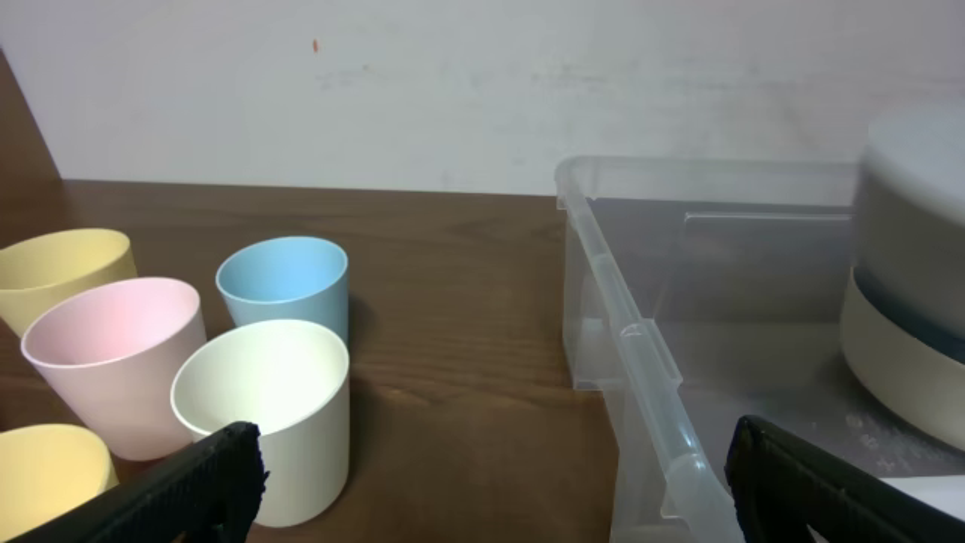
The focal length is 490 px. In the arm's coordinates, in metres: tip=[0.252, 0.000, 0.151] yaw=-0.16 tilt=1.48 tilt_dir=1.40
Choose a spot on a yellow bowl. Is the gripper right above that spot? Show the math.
Yellow bowl: pixel (55, 457)
Where the gripper would land: below the image
Gap right in the image ~ -0.172 m
Gap up in the image ~ 0.066 m
Image right, in the arm's axes = (cos(yaw), sin(yaw)) = (cos(-0.16), sin(-0.16)) = (0.987, -0.159)
Image up, in the arm's axes = (-sin(yaw), cos(yaw)) = (0.159, 0.987)
Move = gap right * image right + gap up * image up = -0.172 * (0.987, -0.159) + 0.066 * (0.159, 0.987) = (-0.159, 0.092) m
Target = tip + move = (0.252, 0.000) + (-0.159, 0.092) = (0.093, 0.092) m
Distance to move = sqrt((-0.159)**2 + 0.092**2) = 0.184 m
Lined up (within 0.02 m)? 0.184 >= 0.02, so no
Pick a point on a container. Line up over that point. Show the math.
Container: pixel (712, 242)
Where the gripper would land: below the image
Gap right in the image ~ 0.165 m
Gap up in the image ~ 0.243 m
Image right, in the arm's axes = (cos(yaw), sin(yaw)) = (cos(-0.16), sin(-0.16)) = (0.987, -0.159)
Image up, in the arm's axes = (-sin(yaw), cos(yaw)) = (0.159, 0.987)
Move = gap right * image right + gap up * image up = 0.165 * (0.987, -0.159) + 0.243 * (0.159, 0.987) = (0.201, 0.214) m
Target = tip + move = (0.252, 0.000) + (0.201, 0.214) = (0.453, 0.214) m
Distance to move = sqrt(0.201**2 + 0.214**2) = 0.294 m
Lined up before moving (within 0.02 m)? 0.294 >= 0.02, so no
